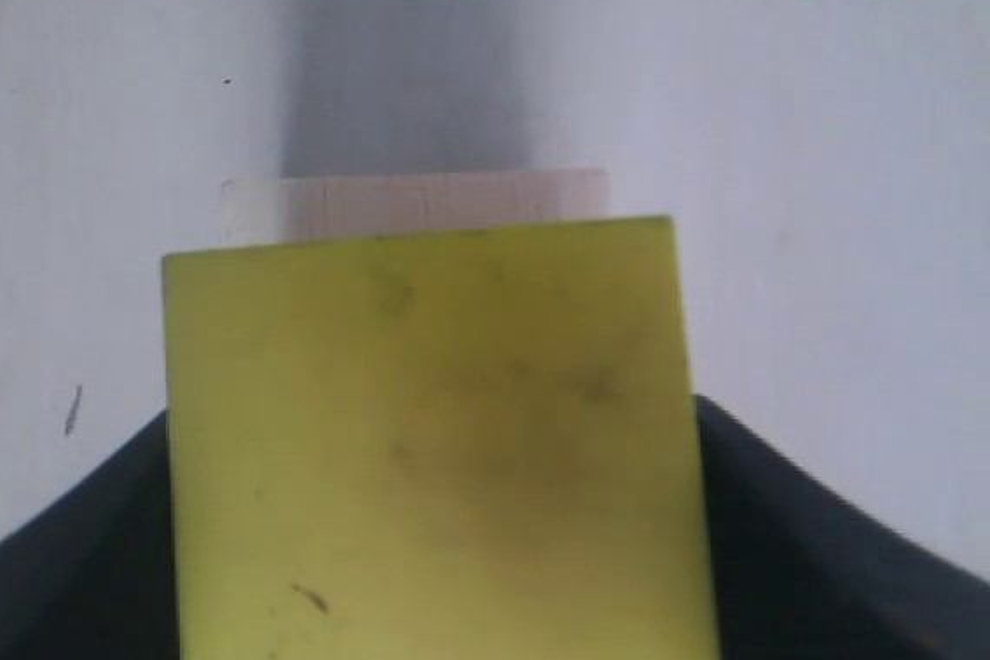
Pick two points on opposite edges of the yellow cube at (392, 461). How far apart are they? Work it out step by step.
True size ~ 6.1 cm
Opposite edges: (172, 473), (698, 445)
Size in pixels = sqrt((698 - 172)**2 + (473 - 445)**2) = 527 px
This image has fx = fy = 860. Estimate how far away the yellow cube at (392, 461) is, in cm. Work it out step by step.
Distance = focal length * true size / size in pixels = 860 * 6.1 / 527 = 10.0 cm
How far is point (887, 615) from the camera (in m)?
0.074
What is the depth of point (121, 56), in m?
0.255
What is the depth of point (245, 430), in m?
0.098
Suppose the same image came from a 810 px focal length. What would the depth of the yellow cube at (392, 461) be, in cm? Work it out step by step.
Distance = focal length * true size / size in pixels = 810 * 6.1 / 527 = 9.4 cm
